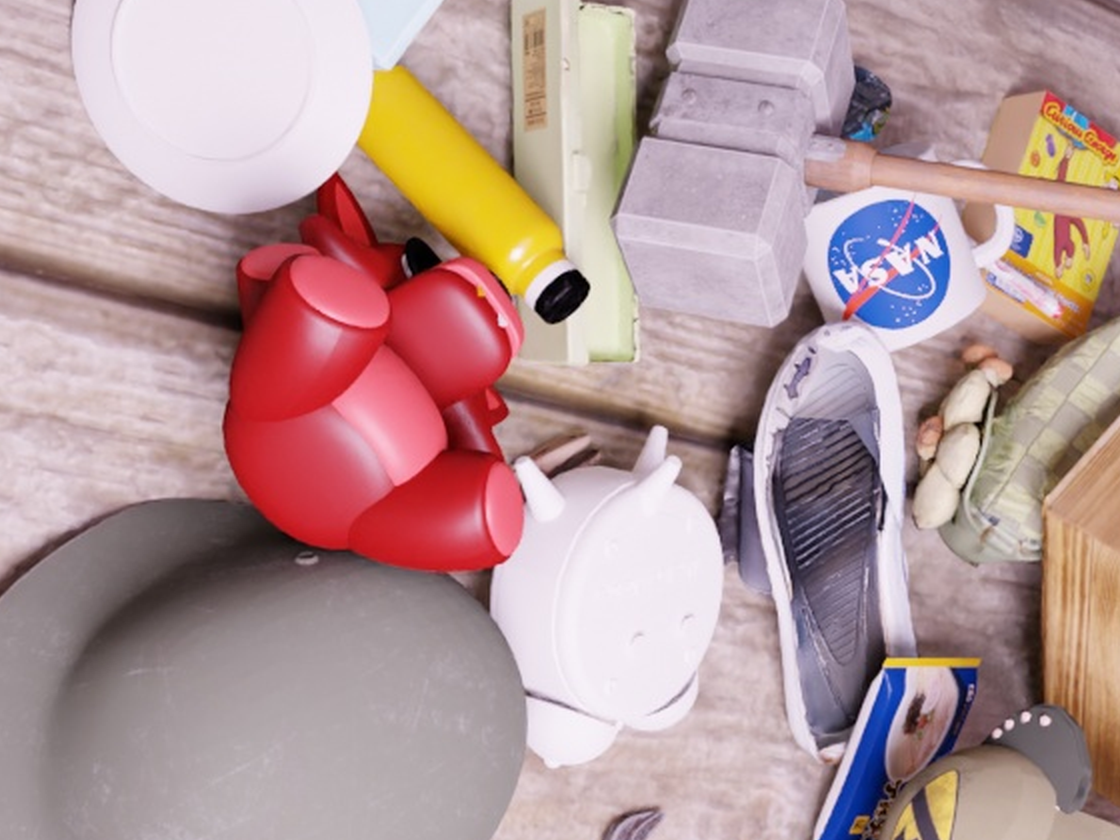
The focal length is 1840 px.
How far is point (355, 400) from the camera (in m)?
0.769
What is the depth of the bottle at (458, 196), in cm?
86.7
